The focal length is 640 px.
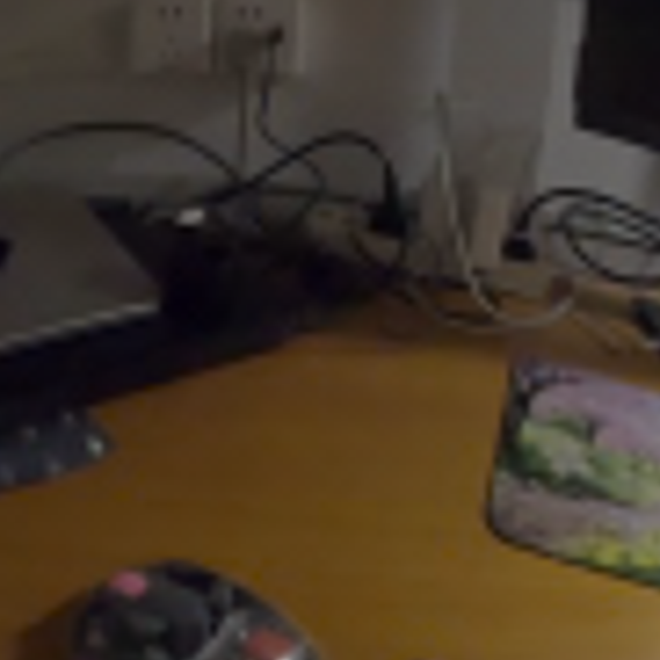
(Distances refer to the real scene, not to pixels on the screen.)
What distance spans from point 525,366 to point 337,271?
6.80 inches

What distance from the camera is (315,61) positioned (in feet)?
2.019

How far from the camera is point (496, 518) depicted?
0.995 feet

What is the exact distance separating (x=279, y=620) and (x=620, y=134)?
0.380 metres

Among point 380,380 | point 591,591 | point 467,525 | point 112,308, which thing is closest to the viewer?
point 591,591

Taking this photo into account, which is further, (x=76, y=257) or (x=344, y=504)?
(x=76, y=257)

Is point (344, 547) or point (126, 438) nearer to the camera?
point (344, 547)

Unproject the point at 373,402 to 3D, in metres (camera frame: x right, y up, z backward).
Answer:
(0.027, -0.044, -0.392)

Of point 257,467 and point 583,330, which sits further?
point 583,330

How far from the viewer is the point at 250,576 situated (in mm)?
253

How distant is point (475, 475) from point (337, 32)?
1.546ft

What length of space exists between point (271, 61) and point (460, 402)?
0.390 m

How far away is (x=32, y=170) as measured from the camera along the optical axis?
2.171 feet

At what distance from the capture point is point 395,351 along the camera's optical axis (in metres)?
0.456

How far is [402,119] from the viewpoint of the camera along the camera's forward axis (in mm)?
634

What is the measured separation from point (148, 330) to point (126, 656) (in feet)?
0.728

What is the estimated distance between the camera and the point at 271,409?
14.59 inches

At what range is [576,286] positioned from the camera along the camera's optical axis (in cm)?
64.4

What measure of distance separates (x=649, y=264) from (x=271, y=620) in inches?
24.85

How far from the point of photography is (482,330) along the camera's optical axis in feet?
1.670

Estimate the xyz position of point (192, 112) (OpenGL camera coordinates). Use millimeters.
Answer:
(-139, 236, -640)

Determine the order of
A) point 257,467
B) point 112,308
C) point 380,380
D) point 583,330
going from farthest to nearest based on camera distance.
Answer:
point 583,330, point 380,380, point 112,308, point 257,467

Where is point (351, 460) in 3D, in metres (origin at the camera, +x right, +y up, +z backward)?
(0.012, -0.069, -0.335)
